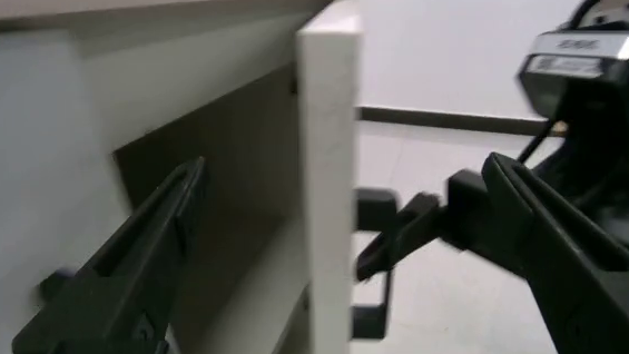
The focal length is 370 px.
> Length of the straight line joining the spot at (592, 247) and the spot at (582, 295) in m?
Around 0.013 meters.
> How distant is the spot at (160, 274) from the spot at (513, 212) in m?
Around 0.100 meters.
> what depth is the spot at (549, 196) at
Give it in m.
Around 0.098 meters.
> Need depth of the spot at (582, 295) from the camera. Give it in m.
Around 0.078 meters.
